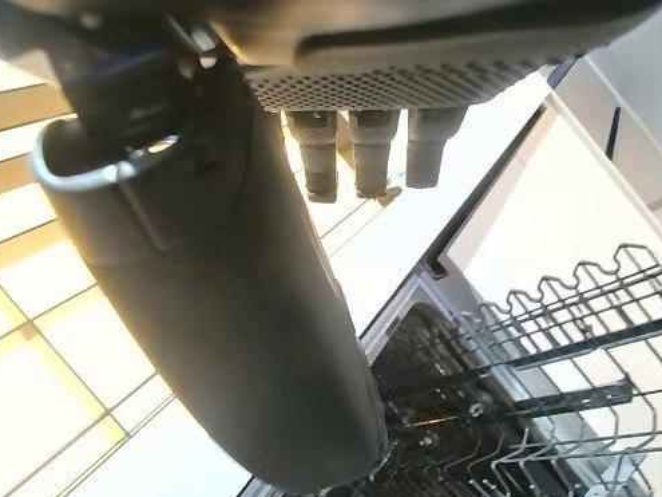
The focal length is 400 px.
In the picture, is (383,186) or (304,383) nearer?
(304,383)

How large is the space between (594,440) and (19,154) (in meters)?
1.137

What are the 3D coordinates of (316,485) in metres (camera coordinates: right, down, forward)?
(-0.003, 0.050, 0.084)

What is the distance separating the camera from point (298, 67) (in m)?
0.066

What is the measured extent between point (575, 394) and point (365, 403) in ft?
1.696

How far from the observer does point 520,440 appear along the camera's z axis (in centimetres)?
55.3

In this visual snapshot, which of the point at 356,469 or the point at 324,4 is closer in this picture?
the point at 324,4

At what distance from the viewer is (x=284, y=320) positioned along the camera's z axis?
0.212 feet

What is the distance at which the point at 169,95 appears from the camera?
0.053 meters

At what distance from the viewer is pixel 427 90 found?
7.7 cm

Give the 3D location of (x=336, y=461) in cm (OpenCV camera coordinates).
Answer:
(0.1, 4.4, 8.2)

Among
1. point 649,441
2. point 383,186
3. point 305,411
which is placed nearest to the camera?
point 305,411

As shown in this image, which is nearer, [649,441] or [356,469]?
[356,469]

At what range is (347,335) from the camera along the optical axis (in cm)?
7.5

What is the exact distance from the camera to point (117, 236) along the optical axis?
0.178 feet

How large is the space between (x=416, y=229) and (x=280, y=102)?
0.471m

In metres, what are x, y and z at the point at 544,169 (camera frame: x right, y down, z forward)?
(0.497, -0.183, 0.958)

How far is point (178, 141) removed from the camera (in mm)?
52

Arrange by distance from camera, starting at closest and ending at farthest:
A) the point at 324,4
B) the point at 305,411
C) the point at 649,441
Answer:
the point at 324,4, the point at 305,411, the point at 649,441

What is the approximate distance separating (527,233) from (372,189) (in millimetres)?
680

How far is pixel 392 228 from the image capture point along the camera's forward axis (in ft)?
1.717

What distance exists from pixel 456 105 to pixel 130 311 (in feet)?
0.232
